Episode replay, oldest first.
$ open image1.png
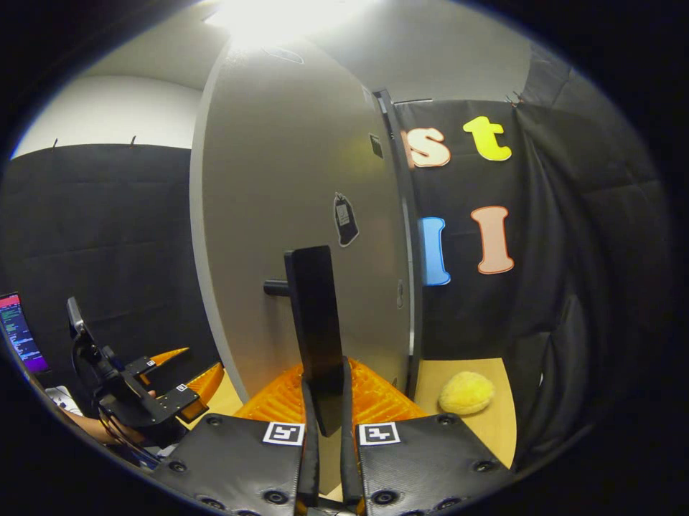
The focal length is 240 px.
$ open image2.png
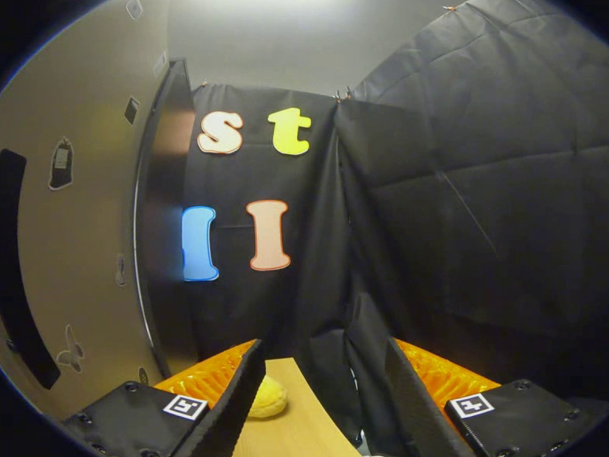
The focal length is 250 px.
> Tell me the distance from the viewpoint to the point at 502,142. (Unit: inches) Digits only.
12.5
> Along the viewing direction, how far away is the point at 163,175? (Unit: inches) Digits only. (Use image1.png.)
40.3
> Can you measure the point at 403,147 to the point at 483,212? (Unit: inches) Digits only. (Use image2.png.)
12.4
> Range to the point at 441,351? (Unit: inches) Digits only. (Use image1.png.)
33.5
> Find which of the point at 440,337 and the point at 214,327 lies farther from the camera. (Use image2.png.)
point at 214,327
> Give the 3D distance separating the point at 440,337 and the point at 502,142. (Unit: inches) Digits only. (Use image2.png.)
20.9
